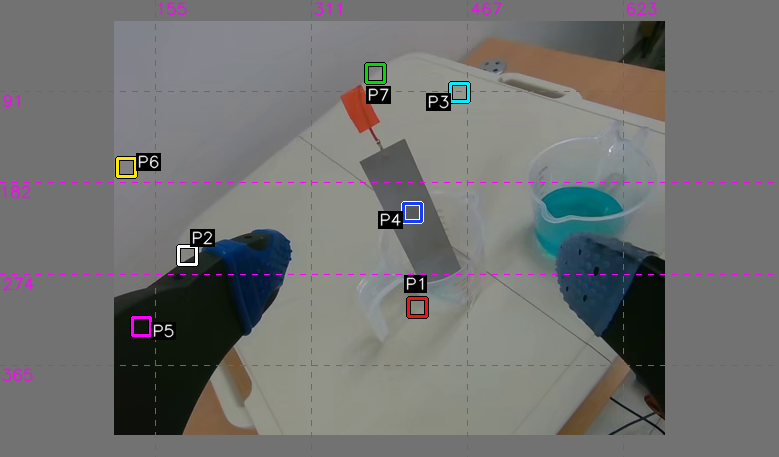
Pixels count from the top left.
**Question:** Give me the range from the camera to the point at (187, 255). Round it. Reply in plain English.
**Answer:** About 0.52 metres.

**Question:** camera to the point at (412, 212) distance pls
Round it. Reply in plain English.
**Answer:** Roughly 0.30 metres from the viewpoint.

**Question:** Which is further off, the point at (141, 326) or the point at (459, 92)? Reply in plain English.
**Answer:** The point at (459, 92) is farther.

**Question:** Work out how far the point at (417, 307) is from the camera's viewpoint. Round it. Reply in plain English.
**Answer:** Maybe 0.35 metres.

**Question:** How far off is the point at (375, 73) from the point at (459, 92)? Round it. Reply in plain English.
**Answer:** About 0.19 metres, straight-line.

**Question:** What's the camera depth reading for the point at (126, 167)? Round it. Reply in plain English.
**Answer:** I'd say 0.57 metres.

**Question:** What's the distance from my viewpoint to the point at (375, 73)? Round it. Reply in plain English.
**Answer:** It's about 0.64 metres away.

